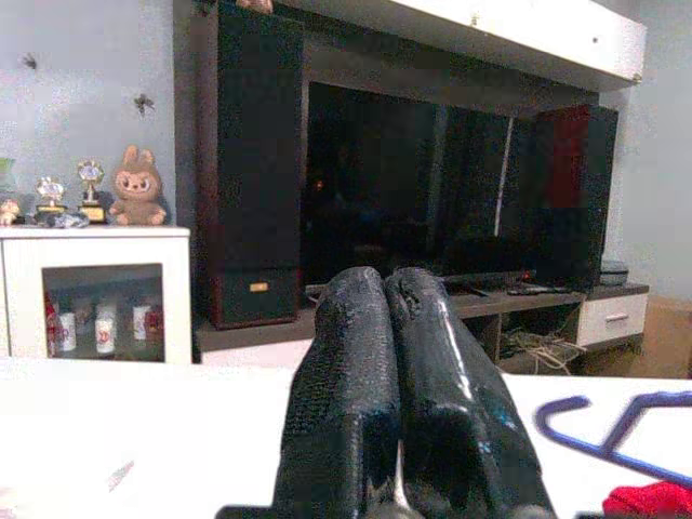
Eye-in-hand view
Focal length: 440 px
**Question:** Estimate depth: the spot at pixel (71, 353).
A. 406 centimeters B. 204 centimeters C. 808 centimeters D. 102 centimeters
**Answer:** D

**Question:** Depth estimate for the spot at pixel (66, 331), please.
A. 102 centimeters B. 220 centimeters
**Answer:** A

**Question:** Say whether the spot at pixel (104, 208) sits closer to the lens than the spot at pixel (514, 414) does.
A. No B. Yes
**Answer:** A

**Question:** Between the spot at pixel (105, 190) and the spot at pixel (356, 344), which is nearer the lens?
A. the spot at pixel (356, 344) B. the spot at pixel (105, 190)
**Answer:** A

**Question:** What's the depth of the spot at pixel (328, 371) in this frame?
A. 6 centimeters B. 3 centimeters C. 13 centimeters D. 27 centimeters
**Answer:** A

